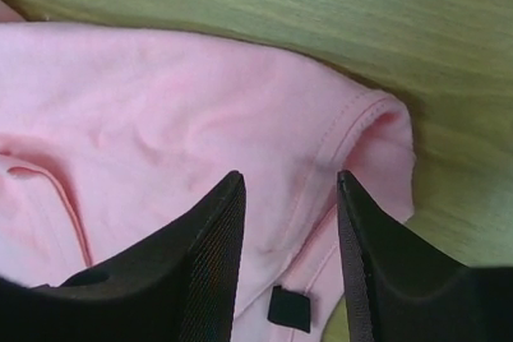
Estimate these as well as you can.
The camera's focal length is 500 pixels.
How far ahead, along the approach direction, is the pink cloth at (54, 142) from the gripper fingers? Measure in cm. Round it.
Close to 6 cm.
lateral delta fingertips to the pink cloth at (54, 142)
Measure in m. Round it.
My estimate is 0.11 m left.
